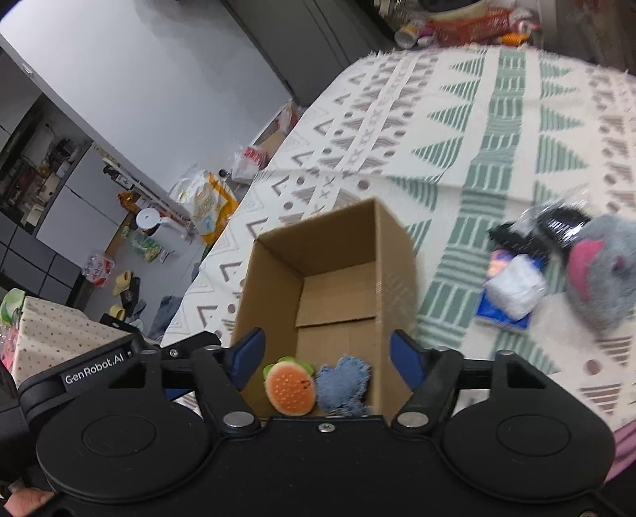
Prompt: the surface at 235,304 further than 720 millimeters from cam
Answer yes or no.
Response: no

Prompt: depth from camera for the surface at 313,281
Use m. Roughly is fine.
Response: 0.37

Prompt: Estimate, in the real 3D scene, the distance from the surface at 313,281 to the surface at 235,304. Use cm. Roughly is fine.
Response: 13

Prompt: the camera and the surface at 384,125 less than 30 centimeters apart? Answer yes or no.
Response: no

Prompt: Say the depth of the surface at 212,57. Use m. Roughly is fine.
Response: 1.12

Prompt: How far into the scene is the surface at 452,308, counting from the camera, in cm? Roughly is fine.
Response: 26

